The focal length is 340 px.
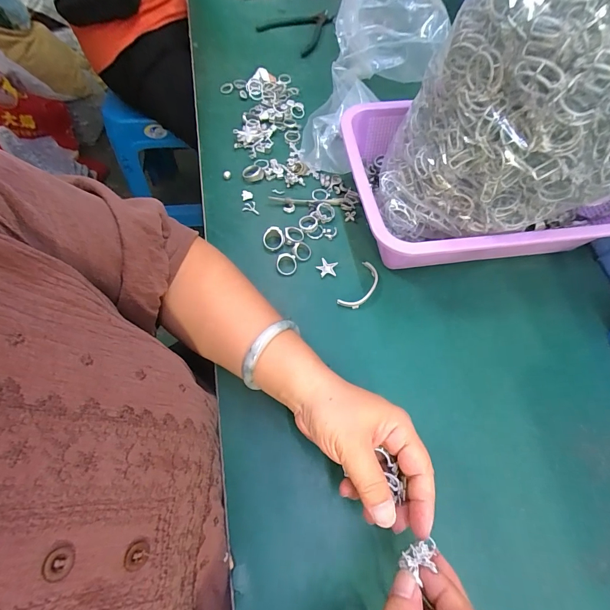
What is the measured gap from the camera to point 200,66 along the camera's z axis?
539 millimetres

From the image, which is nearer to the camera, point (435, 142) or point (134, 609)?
point (134, 609)

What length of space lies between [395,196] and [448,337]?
6.30 inches

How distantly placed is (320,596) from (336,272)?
0.293 meters

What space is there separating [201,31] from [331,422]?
710 mm

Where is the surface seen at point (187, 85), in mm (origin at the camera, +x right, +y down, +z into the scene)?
(-255, -479, 748)

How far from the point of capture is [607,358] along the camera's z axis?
36.7 cm

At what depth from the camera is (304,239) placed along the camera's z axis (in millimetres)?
414

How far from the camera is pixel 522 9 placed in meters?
0.203

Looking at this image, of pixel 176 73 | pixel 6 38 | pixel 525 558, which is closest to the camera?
pixel 525 558

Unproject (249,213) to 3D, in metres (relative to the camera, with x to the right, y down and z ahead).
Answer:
(-0.070, -0.114, 0.430)

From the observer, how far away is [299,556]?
0.275m

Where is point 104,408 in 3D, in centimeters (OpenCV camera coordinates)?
(-11.0, 5.7, 18.9)

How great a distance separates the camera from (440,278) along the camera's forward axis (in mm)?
396

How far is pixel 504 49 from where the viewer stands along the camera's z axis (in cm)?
22.0

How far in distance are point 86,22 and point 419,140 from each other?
2.617ft

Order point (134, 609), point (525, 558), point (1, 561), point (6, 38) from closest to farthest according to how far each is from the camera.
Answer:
point (1, 561) → point (134, 609) → point (525, 558) → point (6, 38)

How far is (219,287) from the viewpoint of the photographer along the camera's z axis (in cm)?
30.1

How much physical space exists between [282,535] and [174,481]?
0.125 metres

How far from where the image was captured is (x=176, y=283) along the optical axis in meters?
0.302

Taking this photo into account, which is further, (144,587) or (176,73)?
(176,73)

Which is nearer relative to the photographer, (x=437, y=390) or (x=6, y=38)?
(x=437, y=390)

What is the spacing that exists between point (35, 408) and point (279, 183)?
0.368 m
